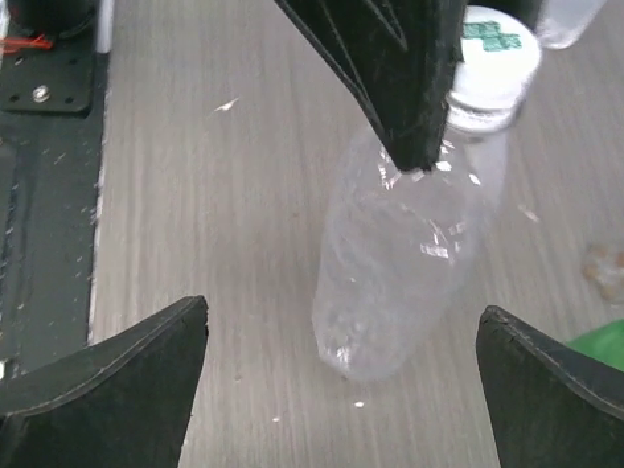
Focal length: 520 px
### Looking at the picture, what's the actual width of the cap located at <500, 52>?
2.0 cm.

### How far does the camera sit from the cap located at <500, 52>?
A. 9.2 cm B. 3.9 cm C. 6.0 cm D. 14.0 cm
D. 14.0 cm

